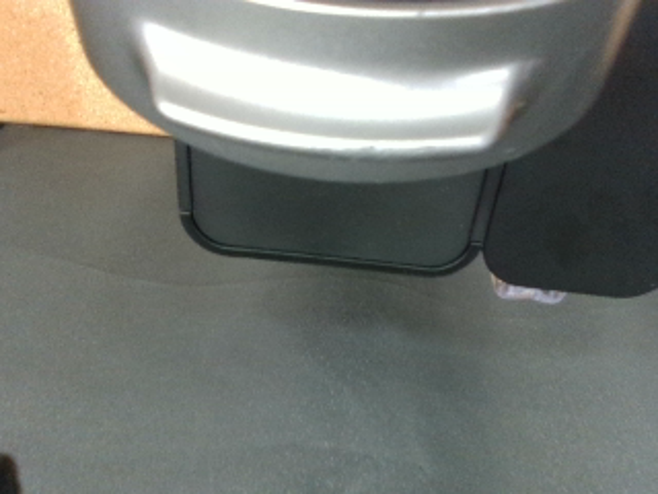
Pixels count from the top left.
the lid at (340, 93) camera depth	3.6 in
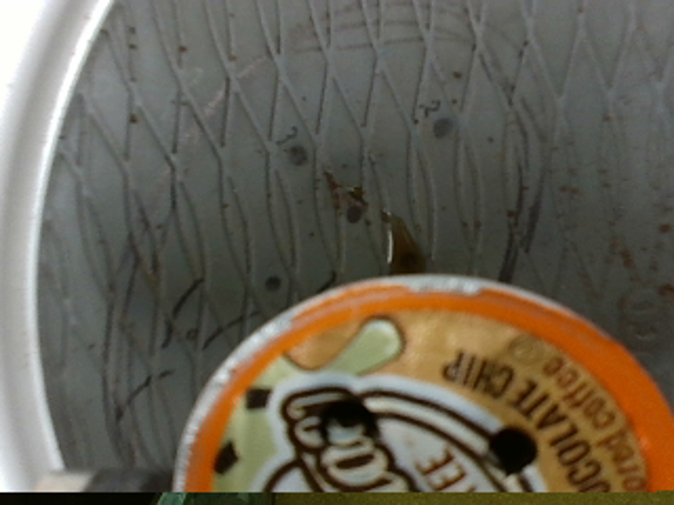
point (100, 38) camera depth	5.1 in
